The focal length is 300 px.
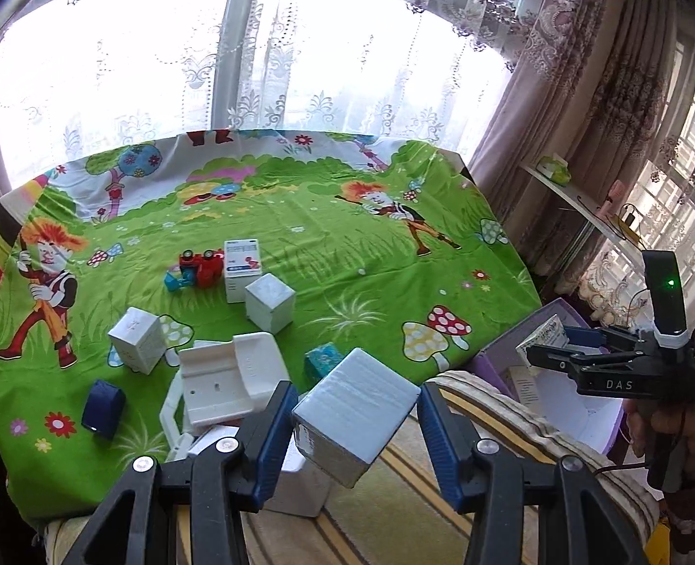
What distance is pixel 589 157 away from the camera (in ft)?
3.76

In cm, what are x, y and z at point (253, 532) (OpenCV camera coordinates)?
(-5.9, 14.8, 12.7)

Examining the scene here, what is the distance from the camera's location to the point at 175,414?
0.20m

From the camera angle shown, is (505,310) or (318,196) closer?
(505,310)

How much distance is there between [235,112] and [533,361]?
2.506 ft

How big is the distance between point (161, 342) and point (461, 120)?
3.736 ft

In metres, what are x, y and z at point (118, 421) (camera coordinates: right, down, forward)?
(-0.211, 0.120, 0.192)

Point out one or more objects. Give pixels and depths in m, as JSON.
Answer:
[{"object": "striped cushion", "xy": [433, 508], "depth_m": 0.137}, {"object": "red toy car", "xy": [200, 267], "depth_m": 0.316}, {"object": "plain white cube box", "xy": [357, 413], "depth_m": 0.100}]

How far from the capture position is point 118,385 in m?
0.21

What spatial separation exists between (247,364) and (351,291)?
19.1cm

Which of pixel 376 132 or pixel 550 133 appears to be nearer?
pixel 376 132

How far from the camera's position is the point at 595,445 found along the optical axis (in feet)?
0.98

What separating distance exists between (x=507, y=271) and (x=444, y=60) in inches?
29.12

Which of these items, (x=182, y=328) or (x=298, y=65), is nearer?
(x=182, y=328)

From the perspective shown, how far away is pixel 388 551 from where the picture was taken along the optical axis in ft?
0.38

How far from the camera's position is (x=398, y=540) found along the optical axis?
12.0cm

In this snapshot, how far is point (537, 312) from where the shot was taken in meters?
0.43

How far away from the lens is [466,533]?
0.385ft
